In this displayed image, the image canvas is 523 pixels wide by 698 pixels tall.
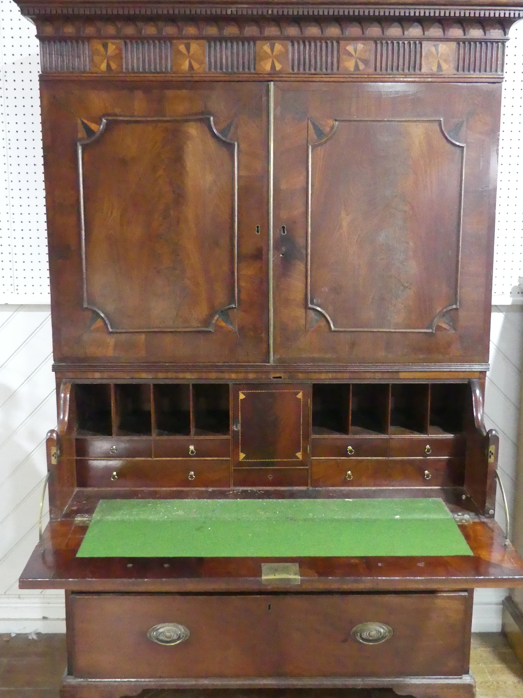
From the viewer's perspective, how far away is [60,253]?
227 centimetres

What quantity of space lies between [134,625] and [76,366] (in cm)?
90

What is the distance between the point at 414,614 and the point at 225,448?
86 centimetres

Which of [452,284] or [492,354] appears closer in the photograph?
[452,284]

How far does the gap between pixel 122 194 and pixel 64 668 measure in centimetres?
194

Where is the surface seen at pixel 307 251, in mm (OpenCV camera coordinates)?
(157, -334, 2267)

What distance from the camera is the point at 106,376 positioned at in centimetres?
234

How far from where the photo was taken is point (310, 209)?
7.38 ft

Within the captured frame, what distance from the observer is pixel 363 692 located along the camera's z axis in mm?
2550

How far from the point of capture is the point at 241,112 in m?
2.20

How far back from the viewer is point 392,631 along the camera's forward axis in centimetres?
219

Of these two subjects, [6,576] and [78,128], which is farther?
[6,576]

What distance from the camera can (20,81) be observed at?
8.68ft

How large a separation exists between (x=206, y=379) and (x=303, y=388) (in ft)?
1.14

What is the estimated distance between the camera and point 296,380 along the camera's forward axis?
2355 mm

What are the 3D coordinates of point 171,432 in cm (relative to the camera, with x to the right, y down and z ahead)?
(-34, 32, 251)

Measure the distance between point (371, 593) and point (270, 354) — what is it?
0.87 m

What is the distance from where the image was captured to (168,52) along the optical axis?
219cm

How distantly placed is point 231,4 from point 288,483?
1.64m

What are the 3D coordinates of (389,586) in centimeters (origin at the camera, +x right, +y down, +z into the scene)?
(38, 71, 196)
